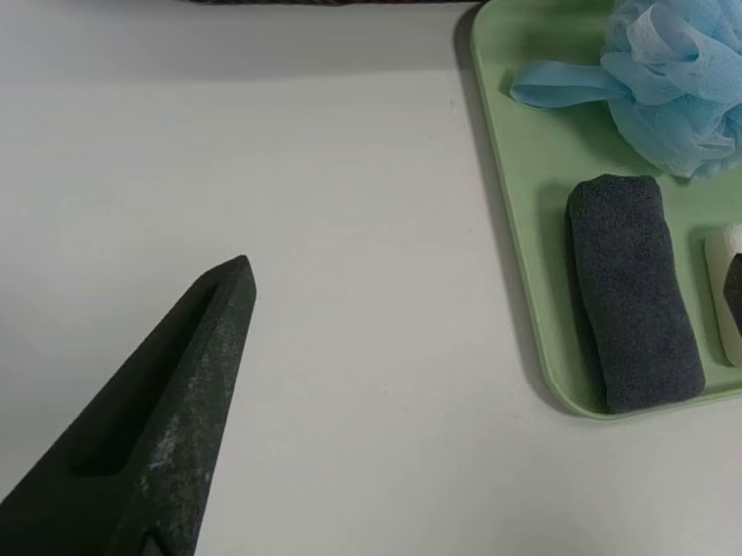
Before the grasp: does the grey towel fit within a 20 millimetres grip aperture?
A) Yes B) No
B
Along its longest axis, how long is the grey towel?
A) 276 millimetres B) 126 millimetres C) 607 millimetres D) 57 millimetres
B
